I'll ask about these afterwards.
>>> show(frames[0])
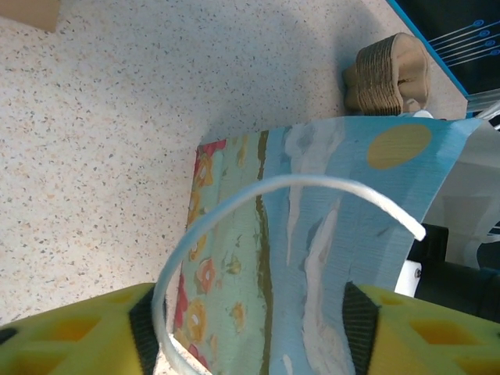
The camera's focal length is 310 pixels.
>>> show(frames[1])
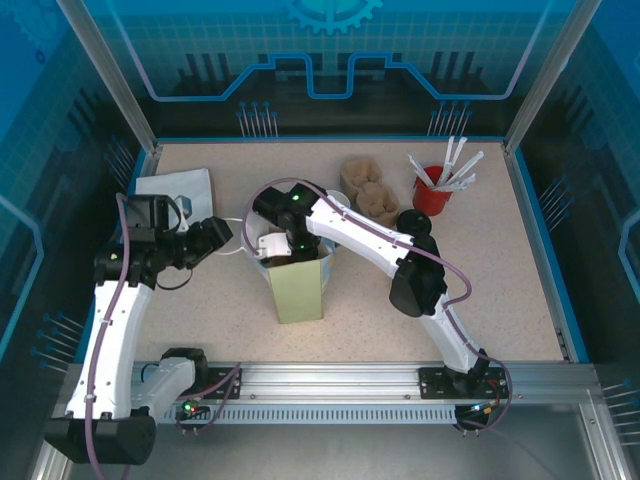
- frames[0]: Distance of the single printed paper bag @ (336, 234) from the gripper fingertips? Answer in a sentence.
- Distance is 7.6 cm.
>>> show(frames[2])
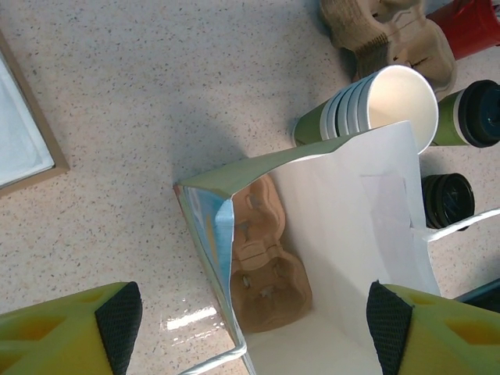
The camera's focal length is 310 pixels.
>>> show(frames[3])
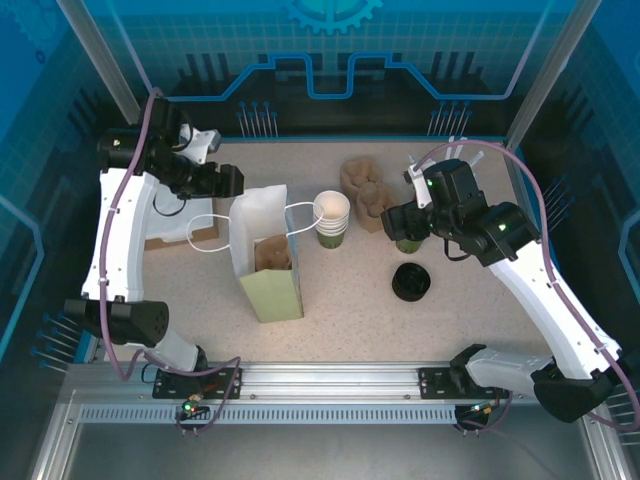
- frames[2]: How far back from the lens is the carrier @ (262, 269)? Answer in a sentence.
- It's 38.0 cm away.
